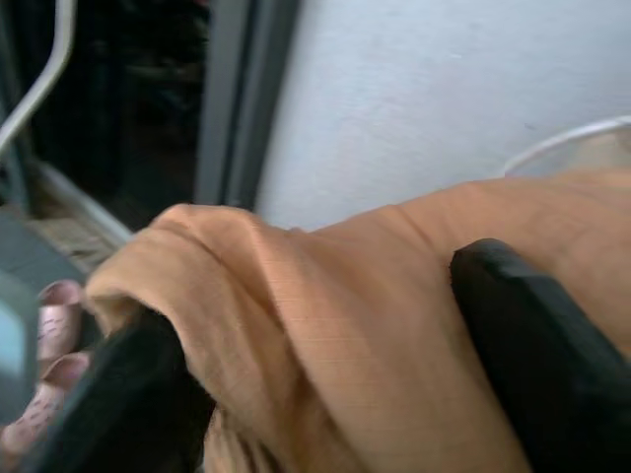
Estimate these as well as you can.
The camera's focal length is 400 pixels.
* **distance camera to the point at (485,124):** 41.4 cm
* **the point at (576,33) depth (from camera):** 34.3 cm
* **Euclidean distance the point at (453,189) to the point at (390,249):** 4.1 cm
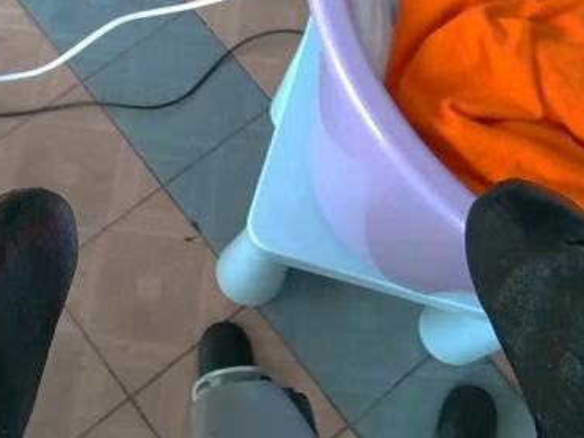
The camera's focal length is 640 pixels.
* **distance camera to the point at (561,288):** 7.9 cm
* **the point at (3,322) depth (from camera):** 7.1 cm
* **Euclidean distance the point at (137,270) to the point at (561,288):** 78.8 cm
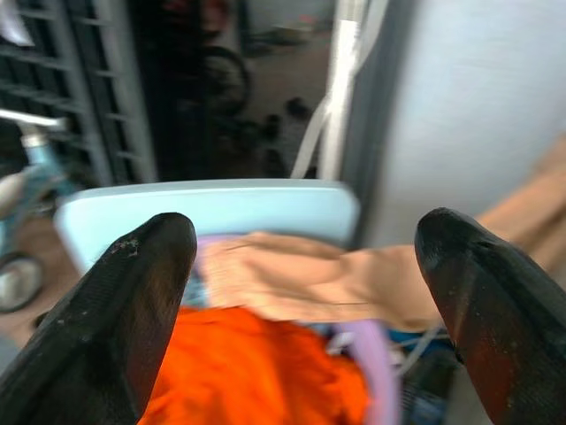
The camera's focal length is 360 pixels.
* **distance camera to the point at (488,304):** 7.0 cm
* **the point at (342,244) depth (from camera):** 52.4 cm
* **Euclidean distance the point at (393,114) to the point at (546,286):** 78.8 cm
